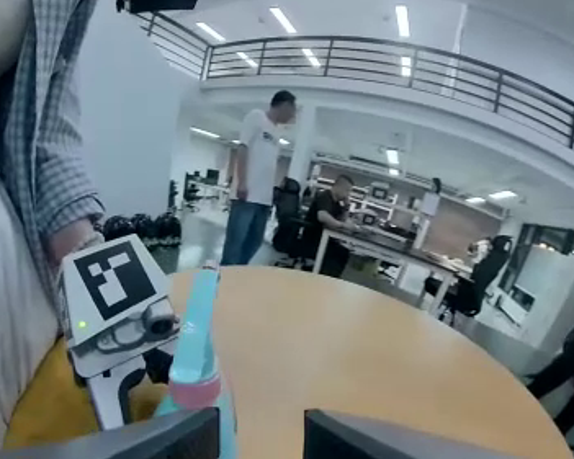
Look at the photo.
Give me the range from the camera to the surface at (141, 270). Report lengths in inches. Roughly 7.0 inches
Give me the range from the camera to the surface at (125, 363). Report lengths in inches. Roughly 6.2 inches
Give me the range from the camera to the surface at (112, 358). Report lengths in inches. Roughly 6.0 inches
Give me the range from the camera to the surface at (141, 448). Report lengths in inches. Roughly 1.8 inches
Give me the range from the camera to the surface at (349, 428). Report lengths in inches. Roughly 2.9 inches
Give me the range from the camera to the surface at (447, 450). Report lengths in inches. Roughly 2.1 inches
